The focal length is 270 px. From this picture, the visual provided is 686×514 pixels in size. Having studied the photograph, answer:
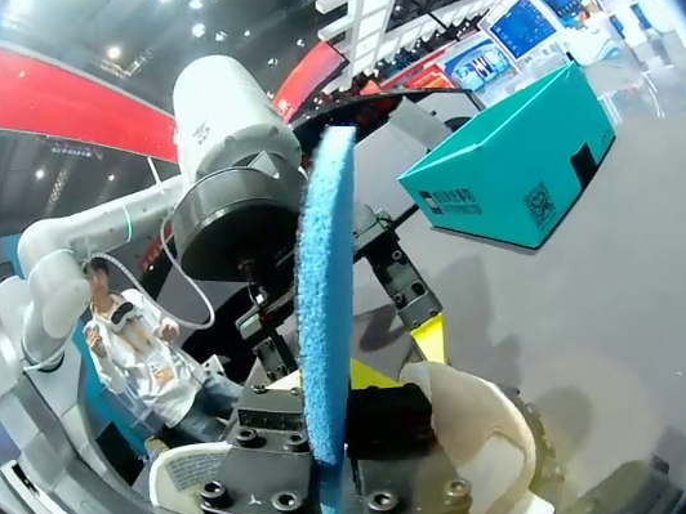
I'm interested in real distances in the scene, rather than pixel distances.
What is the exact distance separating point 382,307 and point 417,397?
40.0cm

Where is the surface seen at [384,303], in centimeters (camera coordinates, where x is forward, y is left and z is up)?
(47.9, -7.5, -8.2)

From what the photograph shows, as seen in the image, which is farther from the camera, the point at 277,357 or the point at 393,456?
the point at 277,357

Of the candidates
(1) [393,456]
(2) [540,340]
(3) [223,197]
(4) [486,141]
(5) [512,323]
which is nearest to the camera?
(1) [393,456]

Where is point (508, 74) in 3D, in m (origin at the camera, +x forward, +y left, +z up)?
(4.933, -4.350, 4.755)

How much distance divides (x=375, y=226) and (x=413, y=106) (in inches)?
25.26

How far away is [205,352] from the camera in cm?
246.4

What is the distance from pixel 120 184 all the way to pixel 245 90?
679.4cm

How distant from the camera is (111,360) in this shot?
878 millimetres

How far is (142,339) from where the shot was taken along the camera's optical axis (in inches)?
39.76

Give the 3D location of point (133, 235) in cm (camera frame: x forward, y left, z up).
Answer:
(47.3, 46.0, 5.1)

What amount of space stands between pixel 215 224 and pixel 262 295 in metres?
0.086

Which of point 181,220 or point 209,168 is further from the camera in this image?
point 209,168

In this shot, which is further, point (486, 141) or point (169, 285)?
point (169, 285)

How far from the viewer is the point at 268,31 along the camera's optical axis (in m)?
4.526

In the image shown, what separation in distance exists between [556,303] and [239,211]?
0.257 metres

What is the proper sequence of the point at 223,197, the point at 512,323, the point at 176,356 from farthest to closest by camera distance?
1. the point at 176,356
2. the point at 512,323
3. the point at 223,197

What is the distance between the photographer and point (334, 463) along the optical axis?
62mm

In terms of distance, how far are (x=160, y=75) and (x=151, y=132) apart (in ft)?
4.215

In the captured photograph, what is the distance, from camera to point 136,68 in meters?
3.218

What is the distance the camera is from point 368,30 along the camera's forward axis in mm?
5761

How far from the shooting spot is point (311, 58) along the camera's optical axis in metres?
5.480

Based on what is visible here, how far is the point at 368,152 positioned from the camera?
244.0 centimetres
